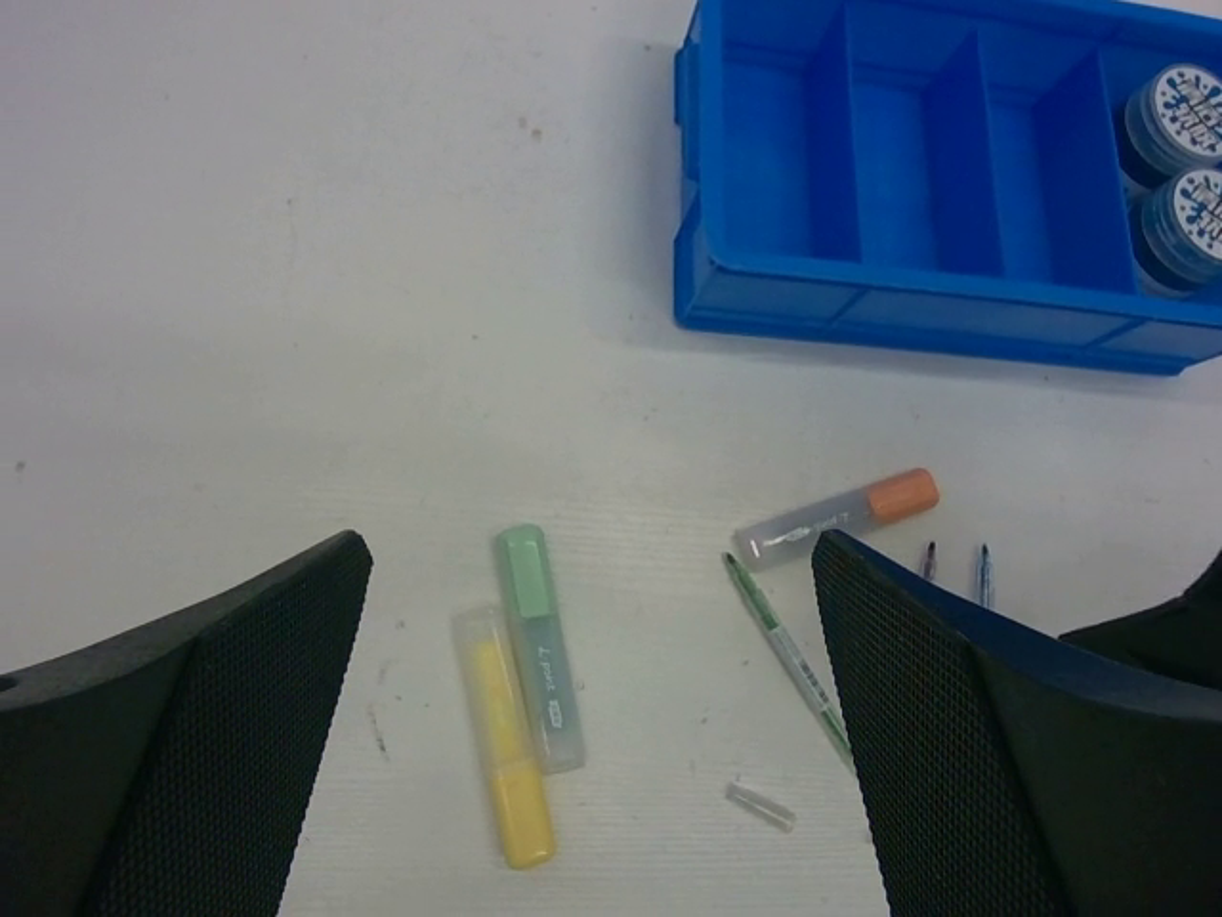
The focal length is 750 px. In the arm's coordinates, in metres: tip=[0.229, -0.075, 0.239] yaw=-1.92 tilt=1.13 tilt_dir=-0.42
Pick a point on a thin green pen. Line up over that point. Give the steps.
Thin green pen: pixel (787, 650)
Where the gripper would land: (528, 643)
Offset right in the image ≈ 0.133 m
Offset up in the image ≈ -0.002 m
Image right, in the arm's axes = (cos(yaw), sin(yaw)) = (cos(-1.92), sin(-1.92)) = (-0.342, -0.940)
Image up, in the arm's axes = (-sin(yaw), cos(yaw)) = (0.940, -0.342)
Move = offset right * image right + offset up * image up = 0.133 * (-0.342, -0.940) + (-0.002) * (0.940, -0.342) = (-0.047, -0.124) m
New position = tip + move = (0.229, -0.075) + (-0.047, -0.124) = (0.182, -0.199) m
Length of the move = sqrt((-0.047)^2 + (-0.124)^2) = 0.133 m
Lined up before the move (within 0.02 m)? 0.133 >= 0.02, so no
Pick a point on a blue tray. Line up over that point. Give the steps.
Blue tray: pixel (902, 172)
Where the gripper would land: (528, 643)
Offset right in the image ≈ 0.223 m
Offset up in the image ≈ 0.292 m
Image right, in the arm's axes = (cos(yaw), sin(yaw)) = (cos(-1.92), sin(-1.92)) = (-0.342, -0.940)
Image up, in the arm's axes = (-sin(yaw), cos(yaw)) = (0.940, -0.342)
Move = offset right * image right + offset up * image up = 0.223 * (-0.342, -0.940) + 0.292 * (0.940, -0.342) = (0.198, -0.309) m
New position = tip + move = (0.229, -0.075) + (0.198, -0.309) = (0.427, -0.384) m
Length of the move = sqrt(0.198^2 + (-0.309)^2) = 0.367 m
Lined up before the move (within 0.02 m)? 0.367 >= 0.02, so no
